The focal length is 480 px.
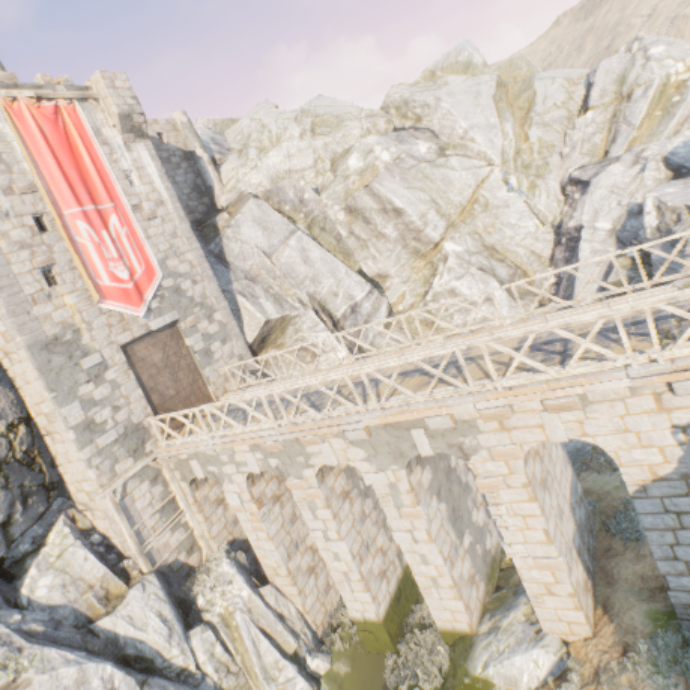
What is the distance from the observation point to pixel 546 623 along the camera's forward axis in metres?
13.1

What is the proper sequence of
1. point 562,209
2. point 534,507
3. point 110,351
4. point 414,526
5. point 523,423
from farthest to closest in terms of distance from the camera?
point 562,209 > point 110,351 > point 414,526 > point 534,507 > point 523,423

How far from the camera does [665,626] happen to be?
11779 mm

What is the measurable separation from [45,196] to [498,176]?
22.5 metres

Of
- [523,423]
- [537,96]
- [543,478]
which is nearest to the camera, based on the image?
[523,423]

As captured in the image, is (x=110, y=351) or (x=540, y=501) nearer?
(x=540, y=501)

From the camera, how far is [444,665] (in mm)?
14142

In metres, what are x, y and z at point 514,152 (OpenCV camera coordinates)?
(9.78, -11.27, 27.72)

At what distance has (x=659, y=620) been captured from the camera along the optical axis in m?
11.9

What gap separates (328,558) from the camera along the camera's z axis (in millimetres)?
15942

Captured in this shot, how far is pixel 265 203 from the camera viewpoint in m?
26.7

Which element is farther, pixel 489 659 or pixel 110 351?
pixel 110 351

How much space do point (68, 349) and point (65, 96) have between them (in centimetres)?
1010

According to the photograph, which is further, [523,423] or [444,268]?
[444,268]

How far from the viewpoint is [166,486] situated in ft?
58.8

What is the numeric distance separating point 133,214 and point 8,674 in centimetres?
1509

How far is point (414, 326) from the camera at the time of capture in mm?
27394

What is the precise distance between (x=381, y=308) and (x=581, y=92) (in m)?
18.3

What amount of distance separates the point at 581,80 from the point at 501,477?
2830 centimetres

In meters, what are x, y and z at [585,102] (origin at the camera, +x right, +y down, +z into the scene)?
(14.16, -14.43, 28.30)

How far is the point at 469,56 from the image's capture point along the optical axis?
30276mm

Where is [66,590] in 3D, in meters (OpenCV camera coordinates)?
(-8.55, 7.42, 14.93)

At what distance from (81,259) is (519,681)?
59.5ft
